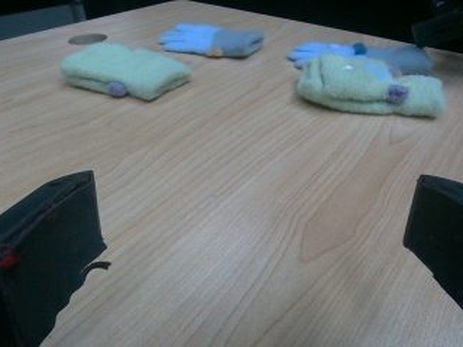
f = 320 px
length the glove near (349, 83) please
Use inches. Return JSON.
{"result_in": 4.4}
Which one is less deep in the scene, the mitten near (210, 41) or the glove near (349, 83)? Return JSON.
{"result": "glove"}
